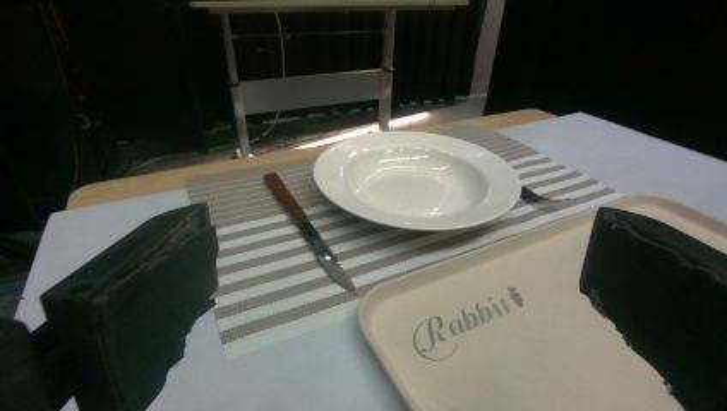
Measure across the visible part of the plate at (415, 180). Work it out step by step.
Real span ≈ 20.5 cm
Edges: (316, 181), (518, 181)
Span in pixels = 518 - 316 = 202 px
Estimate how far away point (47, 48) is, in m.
1.058
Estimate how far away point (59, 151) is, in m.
1.182
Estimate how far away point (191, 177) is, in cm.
47.4
